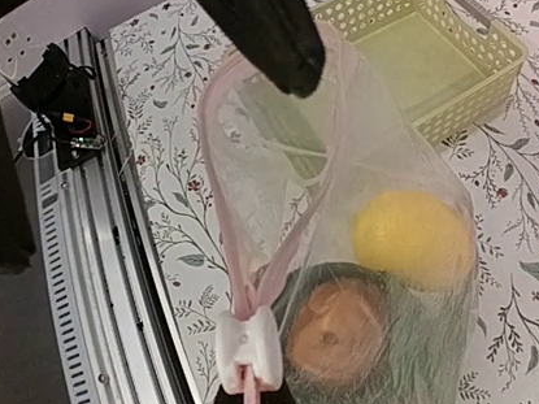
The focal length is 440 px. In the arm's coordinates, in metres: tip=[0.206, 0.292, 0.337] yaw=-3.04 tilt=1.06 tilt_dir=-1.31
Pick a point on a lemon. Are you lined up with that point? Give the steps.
Lemon: at (414, 239)
Going straight down, the gripper lands at: (315, 387)
Offset right in the image ≈ 0.058 m
Offset up in the image ≈ 0.078 m
Image right, in the arm's axes = (cos(yaw), sin(yaw)) = (cos(-3.04), sin(-3.04)) = (-0.995, -0.101)
Image up, in the arm's axes = (-sin(yaw), cos(yaw)) = (0.101, -0.995)
Move = offset right · image right + offset up · image up = 0.058 · (-0.995, -0.101) + 0.078 · (0.101, -0.995) = (-0.050, -0.083) m
Target = tip + move = (0.206, 0.292) + (-0.050, -0.083) = (0.156, 0.209) m
Length of the move = √((-0.050)² + (-0.083)²) = 0.097 m
Lined up (within 0.02 m)? 0.097 ≥ 0.02, so no
